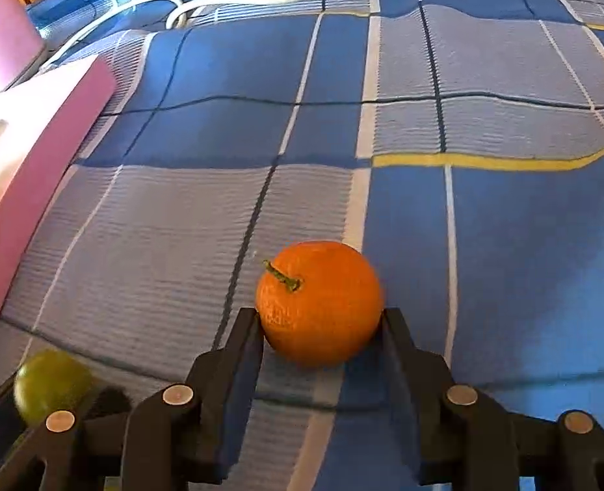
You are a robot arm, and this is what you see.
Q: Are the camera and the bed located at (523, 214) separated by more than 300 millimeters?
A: Nope
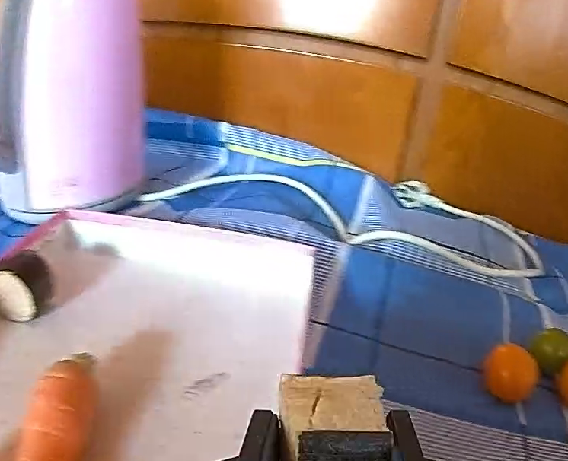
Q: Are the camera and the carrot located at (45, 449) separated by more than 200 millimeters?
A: Nope
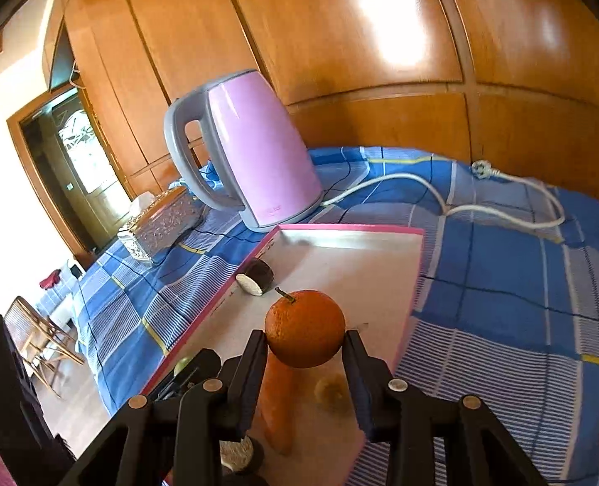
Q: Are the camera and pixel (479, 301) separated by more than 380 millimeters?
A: Nope
